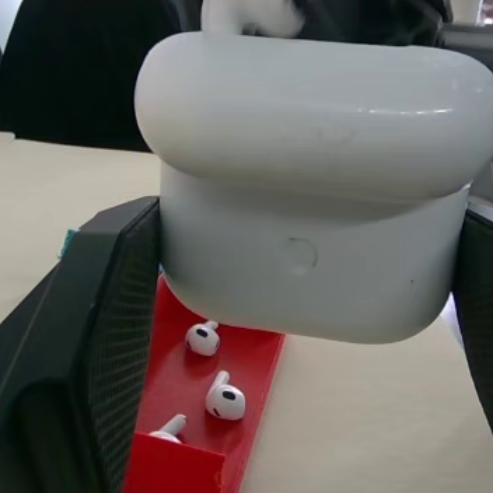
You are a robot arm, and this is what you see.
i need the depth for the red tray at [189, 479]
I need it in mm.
About 206 mm.
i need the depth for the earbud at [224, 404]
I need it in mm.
About 275 mm.
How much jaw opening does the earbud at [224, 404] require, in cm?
About 2.1 cm.
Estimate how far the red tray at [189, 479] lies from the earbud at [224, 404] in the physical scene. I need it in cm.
About 7.0 cm.
